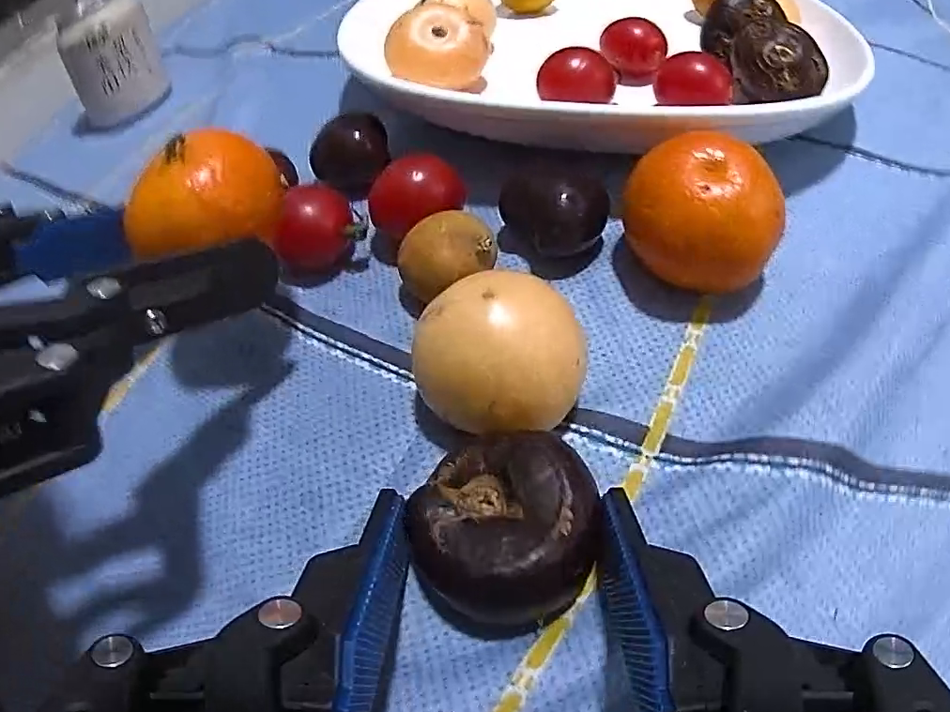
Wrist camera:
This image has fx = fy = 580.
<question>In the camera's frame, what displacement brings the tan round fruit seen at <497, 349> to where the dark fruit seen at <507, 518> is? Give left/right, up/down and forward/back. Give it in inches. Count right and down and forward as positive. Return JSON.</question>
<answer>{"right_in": 0.1, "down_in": 1.3, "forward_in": -0.4}</answer>
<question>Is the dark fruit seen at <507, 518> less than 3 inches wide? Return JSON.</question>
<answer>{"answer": true}</answer>
